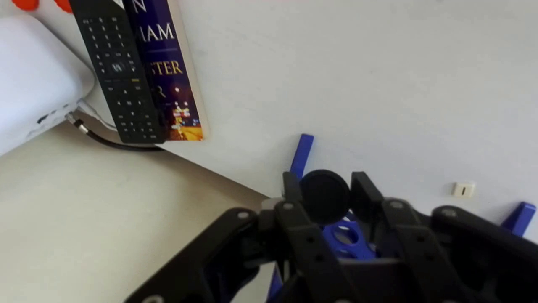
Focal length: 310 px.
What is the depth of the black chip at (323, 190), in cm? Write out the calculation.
Physical size ~ 3.1 cm
Edge pixels: (322, 169), (327, 225)
Size in the image = sqrt((327 - 322)**2 + (225 - 169)**2) = 56 px
Depth = focal length * physical size / size in the image = 310 * 3.1 / 56 = 17.2 cm
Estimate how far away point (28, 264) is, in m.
0.291
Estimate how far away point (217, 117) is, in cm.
37.3
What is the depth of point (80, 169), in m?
0.392
